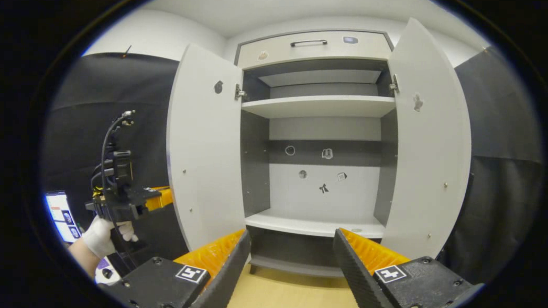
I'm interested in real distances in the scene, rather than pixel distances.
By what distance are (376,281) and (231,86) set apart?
0.558m

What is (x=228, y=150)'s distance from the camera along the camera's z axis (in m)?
0.489

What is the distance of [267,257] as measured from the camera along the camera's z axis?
1.906 ft

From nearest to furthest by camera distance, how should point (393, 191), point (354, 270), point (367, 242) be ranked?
1. point (354, 270)
2. point (367, 242)
3. point (393, 191)

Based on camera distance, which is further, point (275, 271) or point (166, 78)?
point (166, 78)

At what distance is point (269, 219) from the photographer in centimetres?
59.3

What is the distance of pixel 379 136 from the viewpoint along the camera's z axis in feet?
1.880

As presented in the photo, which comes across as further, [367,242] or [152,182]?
[152,182]

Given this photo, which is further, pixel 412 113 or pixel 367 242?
pixel 412 113

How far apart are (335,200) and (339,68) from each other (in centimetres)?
59.6

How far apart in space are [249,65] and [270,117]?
27.8 cm

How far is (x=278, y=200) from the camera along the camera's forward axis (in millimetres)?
756

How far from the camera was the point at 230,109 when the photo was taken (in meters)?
0.483

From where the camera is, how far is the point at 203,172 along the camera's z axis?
0.399 metres

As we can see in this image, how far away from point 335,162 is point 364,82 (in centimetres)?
40.8

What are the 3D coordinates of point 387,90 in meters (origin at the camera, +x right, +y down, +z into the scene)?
(0.358, -0.249, 0.418)

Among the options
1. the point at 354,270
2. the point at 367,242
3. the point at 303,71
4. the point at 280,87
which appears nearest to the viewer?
the point at 354,270

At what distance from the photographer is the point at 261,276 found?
1.856ft

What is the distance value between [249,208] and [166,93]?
3.072 feet

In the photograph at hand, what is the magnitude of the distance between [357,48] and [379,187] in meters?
0.579

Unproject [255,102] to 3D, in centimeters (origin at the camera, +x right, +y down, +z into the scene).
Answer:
(-6.0, -18.3, 50.2)

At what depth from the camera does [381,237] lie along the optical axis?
38.8 cm

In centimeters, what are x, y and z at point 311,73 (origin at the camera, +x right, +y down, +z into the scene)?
(12.9, -33.9, 54.4)
